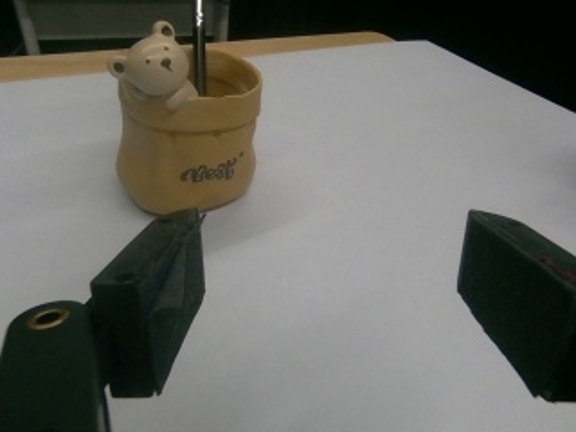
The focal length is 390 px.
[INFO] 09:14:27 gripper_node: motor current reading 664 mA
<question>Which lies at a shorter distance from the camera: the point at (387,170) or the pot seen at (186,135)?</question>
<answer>The pot seen at (186,135) is closest.</answer>
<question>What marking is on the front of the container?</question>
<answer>Dark lettering that looks like "Best"</answer>
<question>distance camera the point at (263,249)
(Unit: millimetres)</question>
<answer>Around 234 millimetres.</answer>
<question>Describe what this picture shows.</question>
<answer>A tan pot with a small bear figure on its rim and a thin metallic rod standing in it sits on a white surface, with two dark gripper jaws in the foreground.</answer>
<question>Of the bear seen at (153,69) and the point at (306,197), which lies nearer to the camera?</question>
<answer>The closer one is the bear seen at (153,69).</answer>
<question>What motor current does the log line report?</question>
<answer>664 mA</answer>
